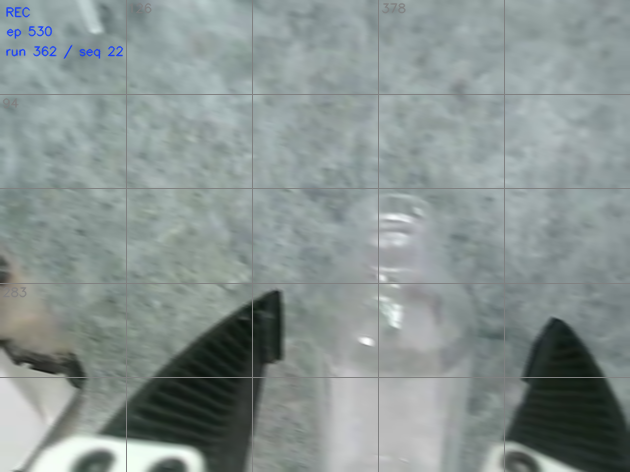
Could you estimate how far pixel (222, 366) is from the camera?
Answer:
10cm
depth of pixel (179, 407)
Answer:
9cm
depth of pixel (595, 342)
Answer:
15cm
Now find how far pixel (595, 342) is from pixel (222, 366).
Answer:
13cm
